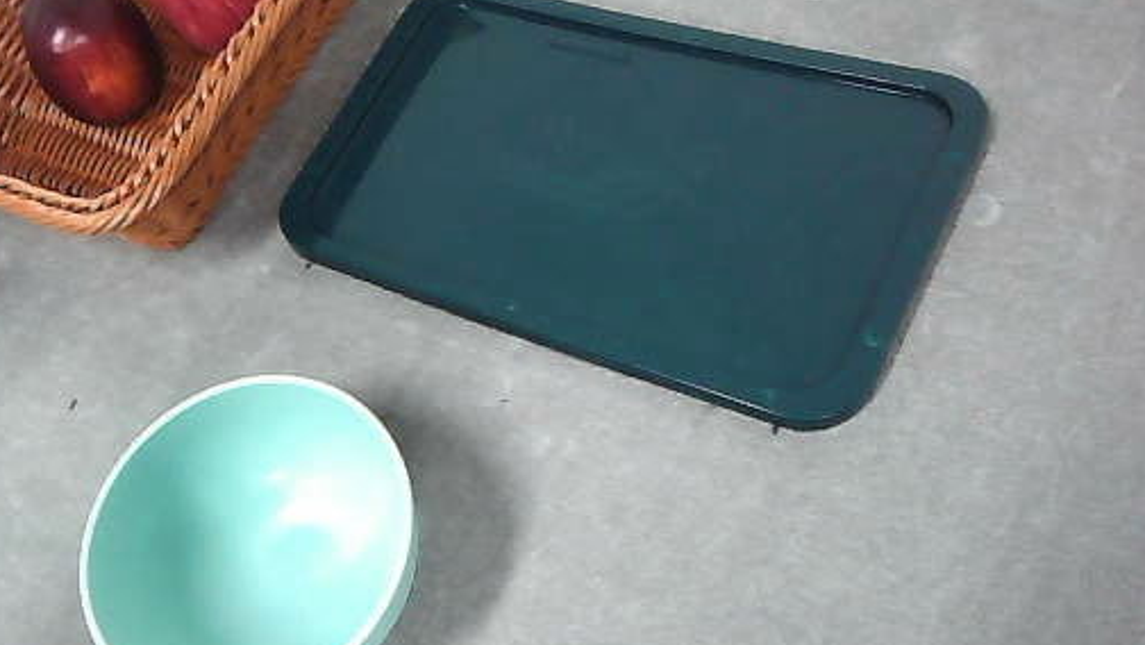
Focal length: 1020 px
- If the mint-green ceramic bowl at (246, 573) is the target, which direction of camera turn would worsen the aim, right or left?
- Right.
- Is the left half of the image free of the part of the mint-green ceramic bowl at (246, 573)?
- No.
